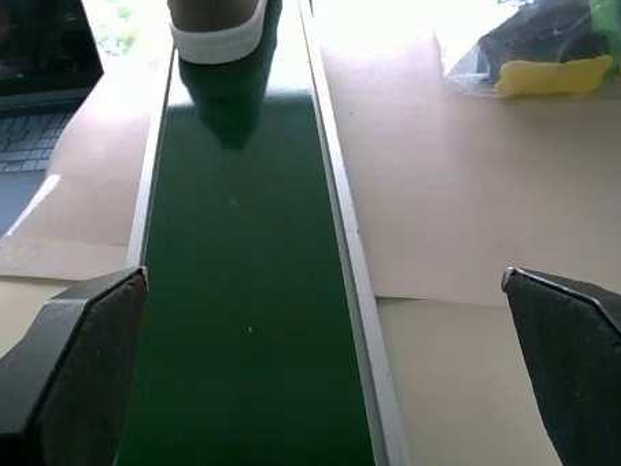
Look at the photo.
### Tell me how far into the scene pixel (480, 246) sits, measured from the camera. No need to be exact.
29 centimetres.

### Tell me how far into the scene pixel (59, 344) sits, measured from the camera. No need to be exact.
7 centimetres.

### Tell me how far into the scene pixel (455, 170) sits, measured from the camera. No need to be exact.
34 centimetres.

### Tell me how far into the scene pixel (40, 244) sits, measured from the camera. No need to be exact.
30 centimetres.

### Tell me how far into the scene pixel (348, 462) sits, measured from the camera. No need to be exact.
14 centimetres.

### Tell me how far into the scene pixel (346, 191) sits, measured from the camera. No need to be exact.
23 centimetres.

